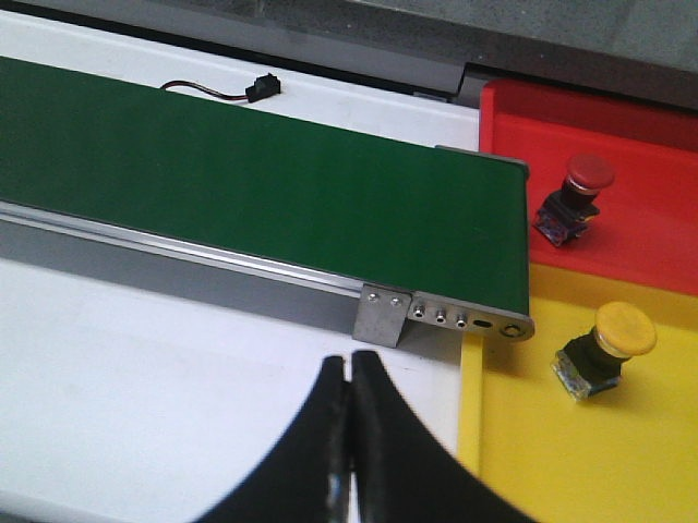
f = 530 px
<question>Find the gripper displacement, left-right and up-down in the camera view, that aligns it with the yellow tray at 612,457.</question>
<answer>17.4 cm right; 18.3 cm down</answer>
<question>Lateral offset direction of the yellow button at 626,329 relative to the TCP: left or right?</question>
<answer>Right</answer>
<question>How much approach distance remains between the fingertips and the yellow button at 626,329?</question>
<answer>19.8 cm</answer>
